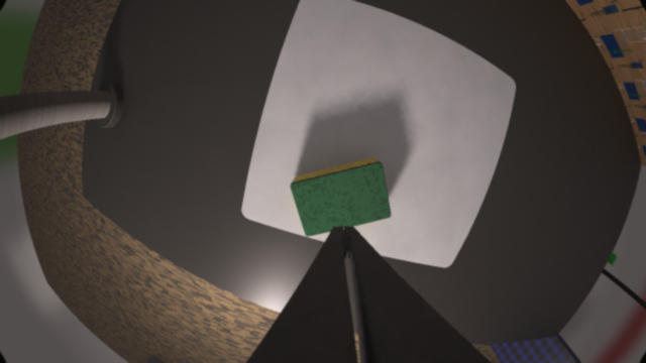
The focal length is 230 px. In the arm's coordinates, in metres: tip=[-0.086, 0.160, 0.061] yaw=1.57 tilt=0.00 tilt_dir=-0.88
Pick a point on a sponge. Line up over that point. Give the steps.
Sponge: pixel (341, 197)
Spot straight below the gripper: (337, 182)
Offset right in the picture ≈ 0.005 m
Offset up in the picture ≈ -0.018 m
Picture right, in the arm's axes = (cos(yaw), sin(yaw)) = (cos(1.57), sin(1.57)) = (0.001, 1.000)
Picture up, in the arm's axes = (-sin(yaw), cos(yaw)) = (-1.000, 0.001)
Move = offset right · picture right + offset up · picture up = 0.005 · (0.001, 1.000) + (-0.018) · (-1.000, 0.001) = (0.018, 0.005) m
Target = tip + move = (-0.086, 0.160) + (0.018, 0.005) = (-0.068, 0.165) m
Distance to move = √(0.018² + 0.005²) = 0.019 m
Lined up to begin with (within 0.02 m)? 0.019 < 0.02, so yes
